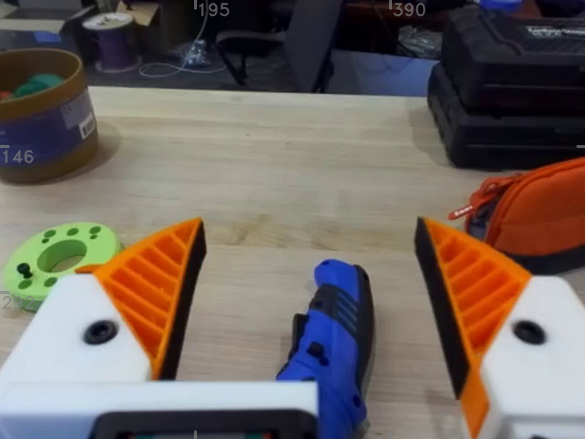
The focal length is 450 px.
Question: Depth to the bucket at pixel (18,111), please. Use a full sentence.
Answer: In this image, the depth of the bucket at pixel (18,111) is roughly 422 millimeters.

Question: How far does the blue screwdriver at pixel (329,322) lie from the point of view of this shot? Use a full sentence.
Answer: Looking through the camera, the blue screwdriver at pixel (329,322) is about 295 millimeters away.

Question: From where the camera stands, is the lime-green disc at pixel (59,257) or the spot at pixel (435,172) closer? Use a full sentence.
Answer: Of the two, the lime-green disc at pixel (59,257) and the spot at pixel (435,172), the one nearest the camera is the lime-green disc at pixel (59,257).

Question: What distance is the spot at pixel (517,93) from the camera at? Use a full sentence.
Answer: The spot at pixel (517,93) sits 433 millimeters from the camera.

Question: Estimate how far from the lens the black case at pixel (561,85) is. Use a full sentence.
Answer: The distance from the camera to the black case at pixel (561,85) is 423 millimeters.

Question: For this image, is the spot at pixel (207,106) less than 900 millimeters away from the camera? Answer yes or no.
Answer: yes

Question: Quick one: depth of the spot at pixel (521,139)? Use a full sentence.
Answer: The distance between the lens and the spot at pixel (521,139) is 454 millimeters.

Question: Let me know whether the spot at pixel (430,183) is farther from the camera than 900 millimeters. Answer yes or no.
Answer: no

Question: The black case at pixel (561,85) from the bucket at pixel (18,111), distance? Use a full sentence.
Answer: The distance of the black case at pixel (561,85) from the bucket at pixel (18,111) is about 516 millimeters.

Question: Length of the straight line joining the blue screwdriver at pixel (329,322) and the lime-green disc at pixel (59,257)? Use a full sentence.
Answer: The vector from the blue screwdriver at pixel (329,322) to the lime-green disc at pixel (59,257) has a length of 247 millimeters.

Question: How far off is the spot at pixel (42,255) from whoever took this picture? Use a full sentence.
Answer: From the lens, the spot at pixel (42,255) is about 377 millimeters away.

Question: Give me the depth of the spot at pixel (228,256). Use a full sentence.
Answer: The spot at pixel (228,256) lies at roughly 394 millimeters from the camera.

